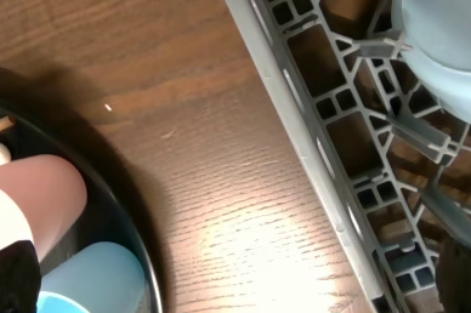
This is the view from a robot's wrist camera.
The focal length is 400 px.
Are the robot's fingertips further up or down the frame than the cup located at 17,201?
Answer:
Down
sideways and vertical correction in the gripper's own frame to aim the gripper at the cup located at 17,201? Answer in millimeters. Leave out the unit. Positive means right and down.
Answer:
(-122, 56)
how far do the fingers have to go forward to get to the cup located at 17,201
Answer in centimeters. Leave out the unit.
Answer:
10.8
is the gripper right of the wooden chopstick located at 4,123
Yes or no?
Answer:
Yes
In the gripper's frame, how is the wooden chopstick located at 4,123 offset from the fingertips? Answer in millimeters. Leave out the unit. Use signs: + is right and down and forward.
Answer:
(-173, 46, 192)
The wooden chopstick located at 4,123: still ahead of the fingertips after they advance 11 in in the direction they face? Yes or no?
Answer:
No
